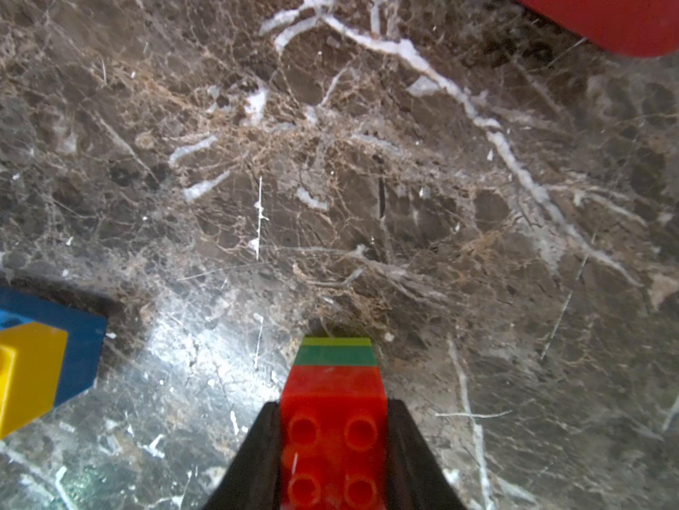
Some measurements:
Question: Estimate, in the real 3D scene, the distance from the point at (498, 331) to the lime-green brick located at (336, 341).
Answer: around 7.5 cm

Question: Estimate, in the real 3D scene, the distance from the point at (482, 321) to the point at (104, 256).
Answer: around 17.7 cm

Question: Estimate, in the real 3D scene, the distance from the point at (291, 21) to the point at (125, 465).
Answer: around 20.8 cm

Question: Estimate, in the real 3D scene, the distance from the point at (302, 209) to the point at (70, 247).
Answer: around 11.0 cm

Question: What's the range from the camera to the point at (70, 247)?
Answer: around 13.0 cm

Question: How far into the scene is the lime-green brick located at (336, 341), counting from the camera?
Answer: around 12.7 cm

